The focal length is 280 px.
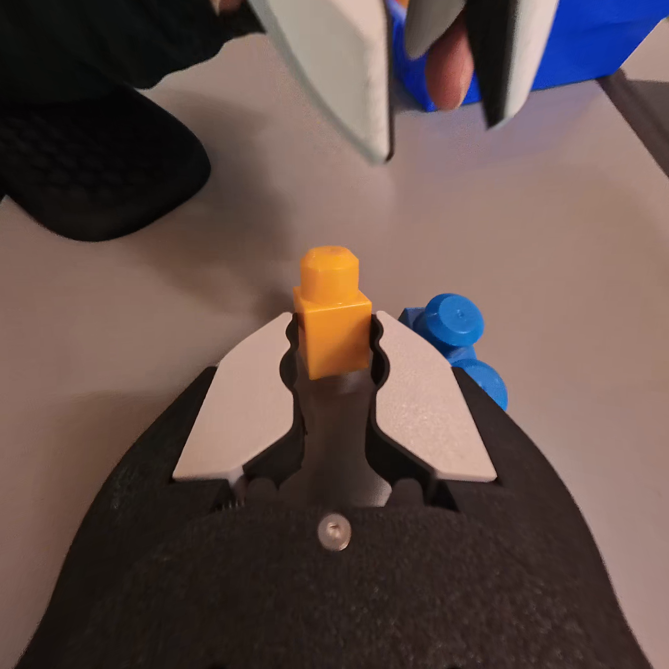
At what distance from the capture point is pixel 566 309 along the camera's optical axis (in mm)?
198

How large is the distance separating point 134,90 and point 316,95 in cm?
28.4

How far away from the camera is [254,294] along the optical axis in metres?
0.186

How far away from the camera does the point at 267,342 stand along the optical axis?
0.105m

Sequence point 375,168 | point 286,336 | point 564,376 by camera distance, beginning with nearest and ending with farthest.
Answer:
1. point 286,336
2. point 564,376
3. point 375,168

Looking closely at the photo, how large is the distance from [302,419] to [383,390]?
0.084 m

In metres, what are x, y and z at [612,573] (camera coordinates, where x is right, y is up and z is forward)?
(0.136, -0.117, 0.137)

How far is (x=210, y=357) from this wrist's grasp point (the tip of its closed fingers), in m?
0.080

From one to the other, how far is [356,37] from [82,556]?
0.107 m

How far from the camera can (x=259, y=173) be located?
0.231 meters

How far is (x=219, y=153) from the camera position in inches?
9.35

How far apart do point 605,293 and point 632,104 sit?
0.290 meters

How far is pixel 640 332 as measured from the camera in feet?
0.638

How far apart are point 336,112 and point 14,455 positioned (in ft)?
0.681

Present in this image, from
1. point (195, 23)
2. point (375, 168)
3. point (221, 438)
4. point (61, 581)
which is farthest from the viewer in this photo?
point (375, 168)

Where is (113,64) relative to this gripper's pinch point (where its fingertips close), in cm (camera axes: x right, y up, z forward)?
(-12.7, 14.7, 1.7)

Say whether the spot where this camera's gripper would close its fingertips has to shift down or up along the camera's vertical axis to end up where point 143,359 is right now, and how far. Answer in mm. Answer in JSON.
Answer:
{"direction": "down", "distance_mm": 23}

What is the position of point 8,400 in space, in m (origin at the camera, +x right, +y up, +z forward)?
(-0.173, -0.035, 0.149)

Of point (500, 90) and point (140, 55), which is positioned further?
point (140, 55)

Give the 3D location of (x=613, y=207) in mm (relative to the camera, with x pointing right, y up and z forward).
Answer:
(243, 111, 245)

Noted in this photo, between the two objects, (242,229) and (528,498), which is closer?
(528,498)

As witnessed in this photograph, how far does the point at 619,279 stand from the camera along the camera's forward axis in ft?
0.696

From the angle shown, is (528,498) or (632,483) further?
(632,483)

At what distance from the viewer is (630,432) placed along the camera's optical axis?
6.52 inches

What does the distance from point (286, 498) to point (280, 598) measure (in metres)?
0.108

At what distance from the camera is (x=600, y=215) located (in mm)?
240

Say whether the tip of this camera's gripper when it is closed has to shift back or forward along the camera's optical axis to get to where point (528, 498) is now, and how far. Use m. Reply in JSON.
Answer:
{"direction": "back", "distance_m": 0.086}
